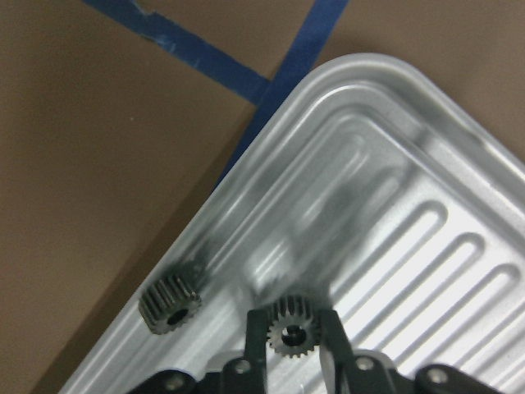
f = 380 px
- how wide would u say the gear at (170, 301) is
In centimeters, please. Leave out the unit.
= 2.1
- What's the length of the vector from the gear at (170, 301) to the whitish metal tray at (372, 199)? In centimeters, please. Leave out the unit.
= 8.5
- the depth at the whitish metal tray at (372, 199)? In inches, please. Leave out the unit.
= 5.7
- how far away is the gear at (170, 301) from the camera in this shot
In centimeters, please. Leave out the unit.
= 14.3
